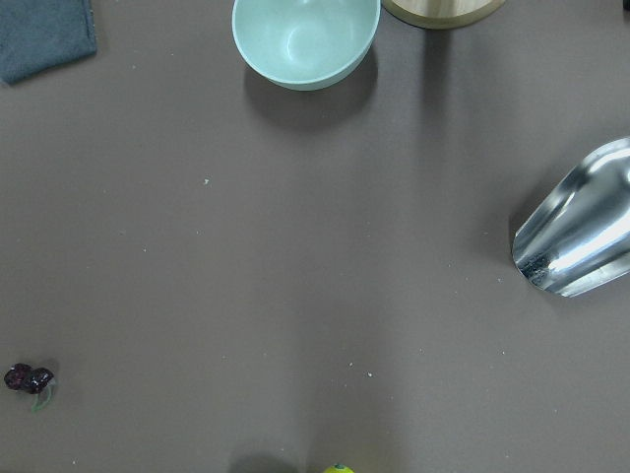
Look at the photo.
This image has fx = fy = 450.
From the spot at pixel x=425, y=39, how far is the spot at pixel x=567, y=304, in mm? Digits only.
277
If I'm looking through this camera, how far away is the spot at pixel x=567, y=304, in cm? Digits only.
39.3
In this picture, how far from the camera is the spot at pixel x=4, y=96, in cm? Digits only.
52.3
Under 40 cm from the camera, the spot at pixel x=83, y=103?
no
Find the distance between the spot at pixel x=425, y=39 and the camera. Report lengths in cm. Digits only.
44.2
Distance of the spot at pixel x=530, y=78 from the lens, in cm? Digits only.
42.0
